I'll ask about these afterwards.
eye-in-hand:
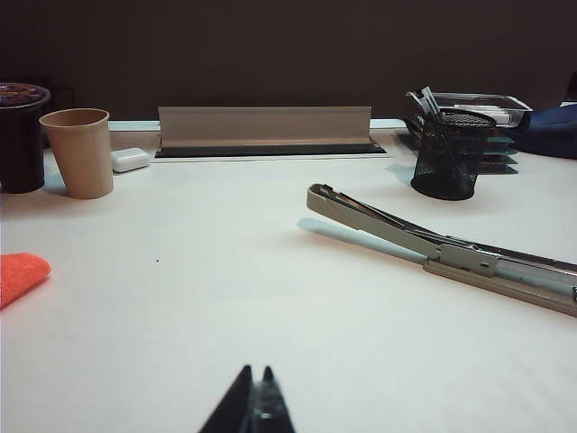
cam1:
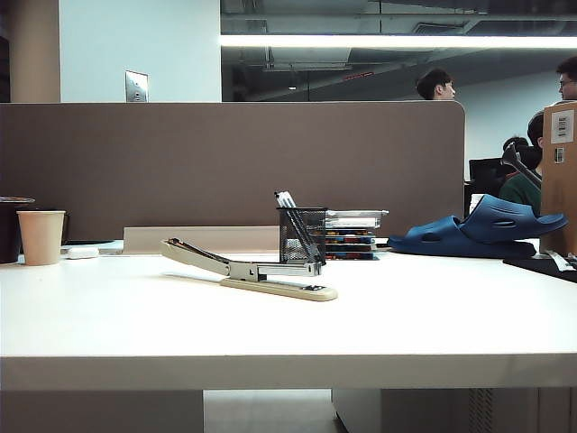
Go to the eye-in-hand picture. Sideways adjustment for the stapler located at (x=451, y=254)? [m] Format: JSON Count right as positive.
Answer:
{"right_m": 0.152}
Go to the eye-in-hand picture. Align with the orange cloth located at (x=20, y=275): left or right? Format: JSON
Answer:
{"answer": "left"}
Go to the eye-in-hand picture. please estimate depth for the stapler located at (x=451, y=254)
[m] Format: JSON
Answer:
{"answer_m": 0.384}
